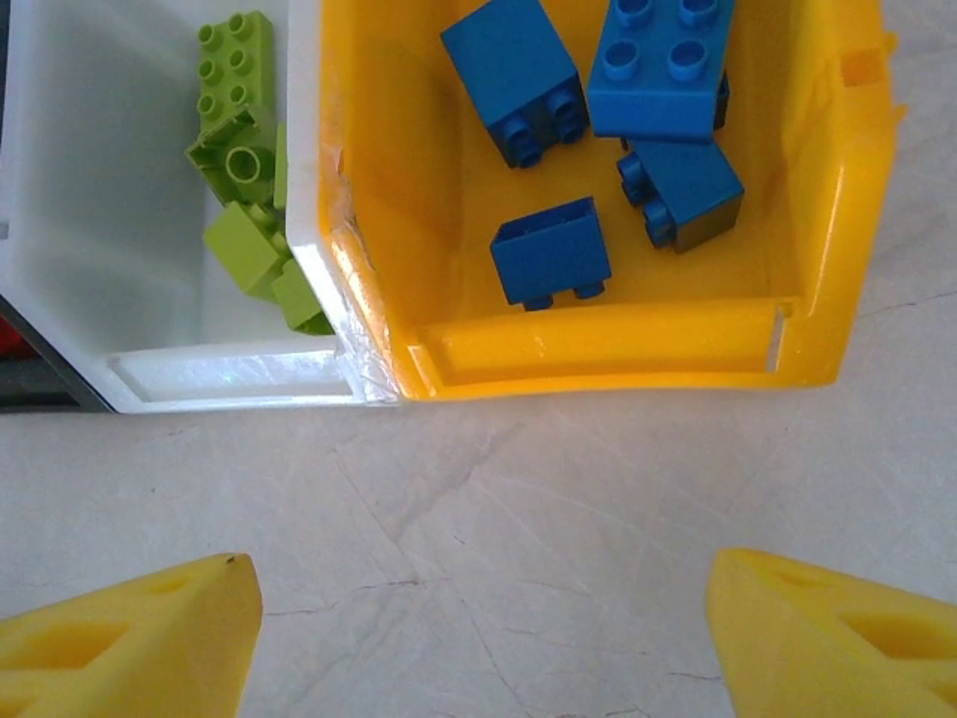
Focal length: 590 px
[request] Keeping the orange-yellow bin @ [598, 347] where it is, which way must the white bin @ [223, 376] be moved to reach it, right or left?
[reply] right
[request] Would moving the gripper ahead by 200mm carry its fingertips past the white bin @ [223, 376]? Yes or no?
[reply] yes
